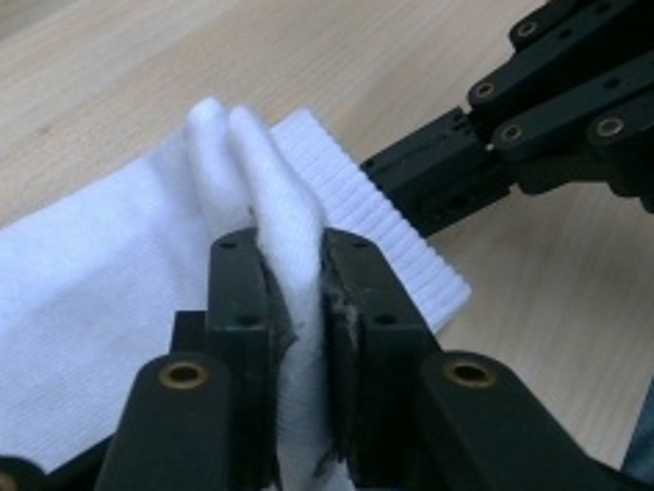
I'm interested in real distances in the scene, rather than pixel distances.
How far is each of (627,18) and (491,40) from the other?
11.4cm

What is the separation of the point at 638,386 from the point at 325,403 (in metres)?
0.16

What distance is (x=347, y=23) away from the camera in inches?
9.11

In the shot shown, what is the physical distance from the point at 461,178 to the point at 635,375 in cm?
10.5

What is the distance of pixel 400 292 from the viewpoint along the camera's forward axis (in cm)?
8.4

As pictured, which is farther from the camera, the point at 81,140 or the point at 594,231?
the point at 594,231

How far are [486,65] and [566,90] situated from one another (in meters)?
0.10

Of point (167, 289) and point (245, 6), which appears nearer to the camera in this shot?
point (167, 289)

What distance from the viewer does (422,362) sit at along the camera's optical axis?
74 mm

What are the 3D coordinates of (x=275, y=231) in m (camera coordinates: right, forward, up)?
(-0.009, 0.097, 0.002)

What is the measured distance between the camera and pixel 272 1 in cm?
21.9

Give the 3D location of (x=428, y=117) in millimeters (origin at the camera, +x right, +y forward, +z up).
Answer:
(36, 228, 47)

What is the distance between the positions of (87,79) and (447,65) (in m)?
0.14

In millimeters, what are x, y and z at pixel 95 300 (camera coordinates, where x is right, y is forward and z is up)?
(-47, 117, -11)

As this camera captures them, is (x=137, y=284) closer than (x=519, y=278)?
Yes

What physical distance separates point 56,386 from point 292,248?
51 mm

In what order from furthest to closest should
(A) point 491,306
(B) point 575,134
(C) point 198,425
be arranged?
(A) point 491,306 > (B) point 575,134 > (C) point 198,425

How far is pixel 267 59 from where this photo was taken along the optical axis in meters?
0.21

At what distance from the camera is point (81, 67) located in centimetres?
17.1

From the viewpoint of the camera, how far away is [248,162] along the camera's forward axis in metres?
0.11

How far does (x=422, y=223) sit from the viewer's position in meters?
0.17

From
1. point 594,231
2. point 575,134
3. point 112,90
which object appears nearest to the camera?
point 575,134

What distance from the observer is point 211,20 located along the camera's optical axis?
20.2 cm
